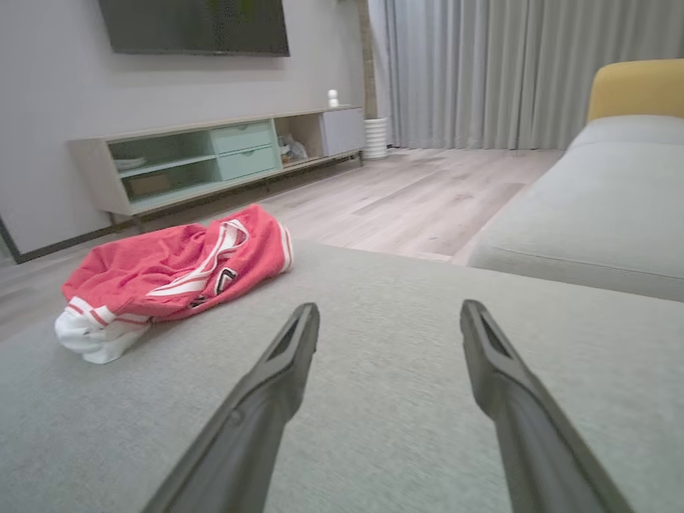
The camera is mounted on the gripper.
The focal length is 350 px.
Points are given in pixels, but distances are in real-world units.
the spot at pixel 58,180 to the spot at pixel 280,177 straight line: 1.48m.
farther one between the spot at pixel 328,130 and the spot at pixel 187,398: The spot at pixel 328,130.
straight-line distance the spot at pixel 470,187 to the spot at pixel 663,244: 1.83m.
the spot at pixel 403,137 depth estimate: 3.96m.
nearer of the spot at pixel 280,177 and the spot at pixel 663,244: The spot at pixel 663,244.
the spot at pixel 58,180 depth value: 1.91m.
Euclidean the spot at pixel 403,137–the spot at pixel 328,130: 1.46m.
